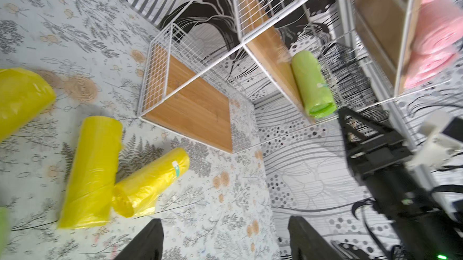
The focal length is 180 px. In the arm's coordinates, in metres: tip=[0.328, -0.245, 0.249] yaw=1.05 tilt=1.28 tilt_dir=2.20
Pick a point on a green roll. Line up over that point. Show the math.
Green roll: pixel (318, 102)
Going straight down, the gripper lands at: (65, 240)
Error right in the image ≈ 0.227 m
Error up in the image ≈ 0.207 m
Image right, in the arm's axes = (cos(yaw), sin(yaw)) = (cos(1.05), sin(1.05)) = (0.498, 0.867)
Image up, in the arm's axes = (-sin(yaw), cos(yaw)) = (-0.867, 0.498)
Move = error right × image right + error up × image up = 0.227 × (0.498, 0.867) + 0.207 × (-0.867, 0.498) = (-0.066, 0.300) m
Goal = tip + move = (0.328, -0.245) + (-0.066, 0.300) = (0.262, 0.055) m
Distance to move = √((-0.066)² + 0.300²) = 0.307 m
Lined up already (within 0.02 m)? 0.307 ≥ 0.02, so no
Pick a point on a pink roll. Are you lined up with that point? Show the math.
Pink roll: pixel (434, 20)
Going straight down, the gripper lands at: (65, 240)
Error right in the image ≈ 0.159 m
Error up in the image ≈ 0.208 m
Image right, in the arm's axes = (cos(yaw), sin(yaw)) = (cos(1.05), sin(1.05)) = (0.498, 0.867)
Image up, in the arm's axes = (-sin(yaw), cos(yaw)) = (-0.867, 0.498)
Move = error right × image right + error up × image up = 0.159 × (0.498, 0.867) + 0.208 × (-0.867, 0.498) = (-0.101, 0.241) m
Goal = tip + move = (0.328, -0.245) + (-0.101, 0.241) = (0.227, -0.004) m
Distance to move = √((-0.101)² + 0.241²) = 0.261 m
Lined up (within 0.02 m)? 0.261 ≥ 0.02, so no
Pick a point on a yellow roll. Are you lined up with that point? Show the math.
Yellow roll: pixel (137, 191)
Going straight down, the gripper lands at: (65, 240)
Error right in the image ≈ 0.047 m
Error up in the image ≈ 0.056 m
Image right, in the arm's axes = (cos(yaw), sin(yaw)) = (cos(1.05), sin(1.05)) = (0.498, 0.867)
Image up, in the arm's axes = (-sin(yaw), cos(yaw)) = (-0.867, 0.498)
Move = error right × image right + error up × image up = 0.047 × (0.498, 0.867) + 0.056 × (-0.867, 0.498) = (-0.025, 0.069) m
Goal = tip + move = (0.328, -0.245) + (-0.025, 0.069) = (0.303, -0.176) m
Distance to move = √((-0.025)² + 0.069²) = 0.073 m
Lined up (within 0.02 m)? 0.073 ≥ 0.02, so no
